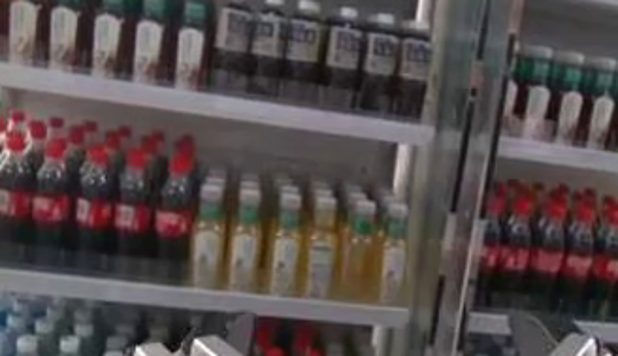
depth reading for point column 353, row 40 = 120 cm.
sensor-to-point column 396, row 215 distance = 123 cm.
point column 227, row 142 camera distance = 146 cm.
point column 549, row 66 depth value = 127 cm.
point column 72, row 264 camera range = 116 cm.
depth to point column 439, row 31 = 126 cm.
